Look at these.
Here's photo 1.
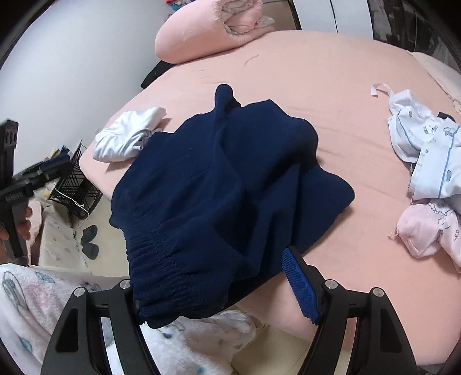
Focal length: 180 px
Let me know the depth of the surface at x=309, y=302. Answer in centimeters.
7.0
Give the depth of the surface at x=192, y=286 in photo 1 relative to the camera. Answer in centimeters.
8.9
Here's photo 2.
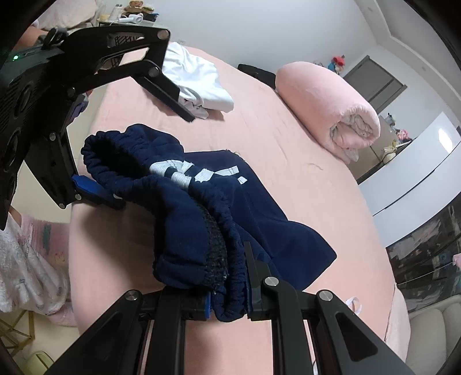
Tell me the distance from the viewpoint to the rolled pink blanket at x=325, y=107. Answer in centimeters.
69.6
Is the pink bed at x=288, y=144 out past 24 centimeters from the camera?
Yes.
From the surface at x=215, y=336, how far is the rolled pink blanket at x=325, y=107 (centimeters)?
94.2
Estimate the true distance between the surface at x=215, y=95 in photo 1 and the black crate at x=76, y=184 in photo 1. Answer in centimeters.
179.9
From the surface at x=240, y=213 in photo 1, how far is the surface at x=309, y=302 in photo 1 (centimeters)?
10.0
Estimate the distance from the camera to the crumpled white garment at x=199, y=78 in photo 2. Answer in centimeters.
32.0
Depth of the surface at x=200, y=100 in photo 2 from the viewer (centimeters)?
30.1
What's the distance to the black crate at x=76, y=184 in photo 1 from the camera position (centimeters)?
126.9
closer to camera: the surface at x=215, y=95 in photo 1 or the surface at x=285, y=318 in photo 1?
surface at x=285, y=318 in photo 1
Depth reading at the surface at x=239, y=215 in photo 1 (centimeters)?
15.6
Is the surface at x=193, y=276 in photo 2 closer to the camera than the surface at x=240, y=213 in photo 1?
Yes.
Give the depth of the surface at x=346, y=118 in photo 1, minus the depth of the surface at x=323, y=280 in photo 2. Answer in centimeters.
-7.3
